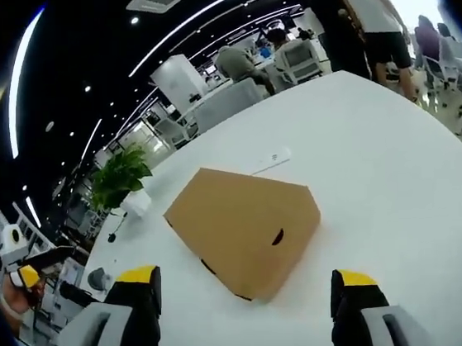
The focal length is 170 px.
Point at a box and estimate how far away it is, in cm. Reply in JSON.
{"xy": [249, 226], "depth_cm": 21.9}
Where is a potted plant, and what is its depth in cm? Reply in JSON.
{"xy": [116, 185], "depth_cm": 61.0}
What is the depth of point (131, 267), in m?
0.50
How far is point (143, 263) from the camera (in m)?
0.47
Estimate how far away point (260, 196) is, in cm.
24.1
